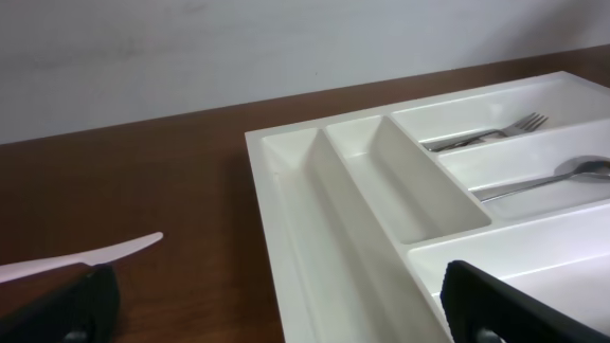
Which side should I shove the white knife at pixel [4, 273] from, left or right, so it slides out of the frame across the more distant side edge? left
Camera's-eye view: which sideways move, right or left, would carry the gripper clear of the spoon at pixel [600, 168]? left
Seen from the camera, does reaching the spoon at pixel [600, 168] from its right put the hand between the white knife at pixel [4, 273] and the spoon at pixel [600, 168]? no
Sweeping upward from the bottom border of the picture, would the white knife at pixel [4, 273] be reached after the spoon at pixel [600, 168]? no
